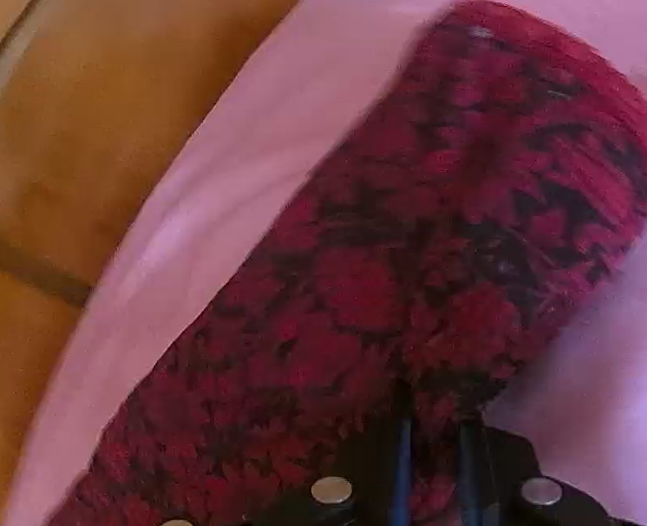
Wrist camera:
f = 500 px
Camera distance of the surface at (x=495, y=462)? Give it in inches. Roughly 3.1 inches.
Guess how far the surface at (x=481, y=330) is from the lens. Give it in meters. 0.100 meters from the camera.
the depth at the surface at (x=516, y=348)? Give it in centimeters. Its depth is about 9.5 centimeters.
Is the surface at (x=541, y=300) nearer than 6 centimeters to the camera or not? no
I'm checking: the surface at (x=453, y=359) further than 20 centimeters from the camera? no
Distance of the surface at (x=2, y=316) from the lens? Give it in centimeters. I'd estimate 32.6 centimeters.
